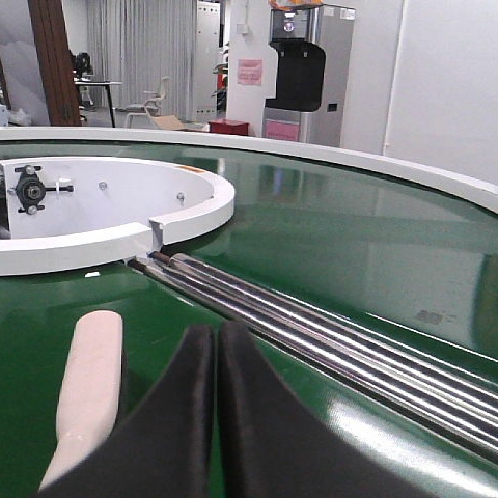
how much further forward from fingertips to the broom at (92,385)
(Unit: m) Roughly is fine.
0.17m.

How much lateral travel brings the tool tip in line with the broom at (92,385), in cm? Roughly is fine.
That's 7cm left.

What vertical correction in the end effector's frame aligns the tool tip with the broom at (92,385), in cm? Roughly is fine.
Shift 14cm down.

